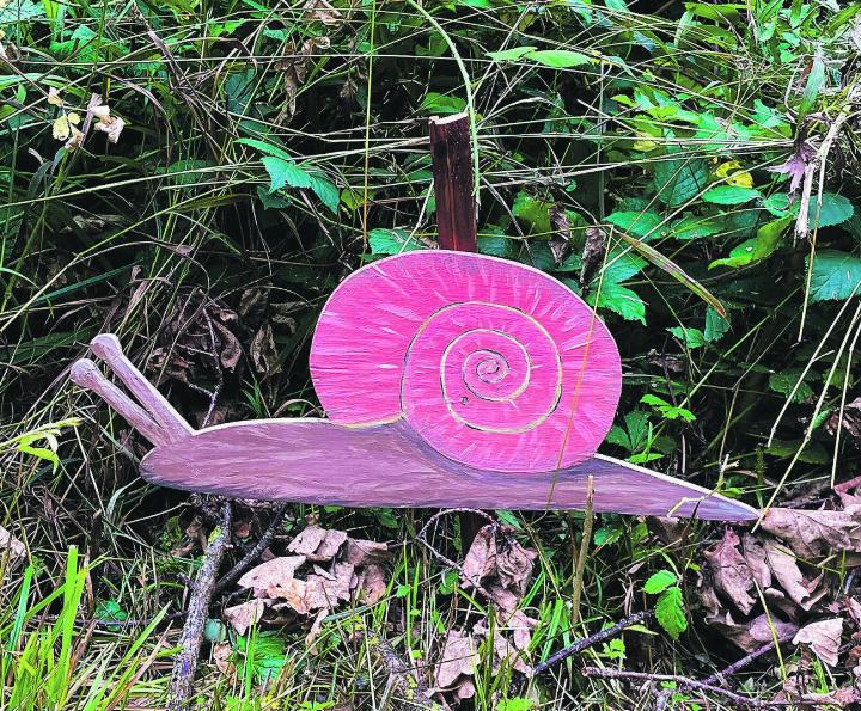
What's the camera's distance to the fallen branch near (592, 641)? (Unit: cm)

The depth is 110.5 cm.

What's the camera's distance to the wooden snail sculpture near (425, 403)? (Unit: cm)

The depth is 106.9 cm.

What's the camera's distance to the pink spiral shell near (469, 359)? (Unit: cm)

The depth is 105.5 cm.

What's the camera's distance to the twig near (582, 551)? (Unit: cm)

The depth is 91.1 cm.

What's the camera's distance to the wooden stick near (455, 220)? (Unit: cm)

The depth is 104.9 cm.

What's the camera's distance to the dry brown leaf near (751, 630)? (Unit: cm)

The depth is 112.6 cm.

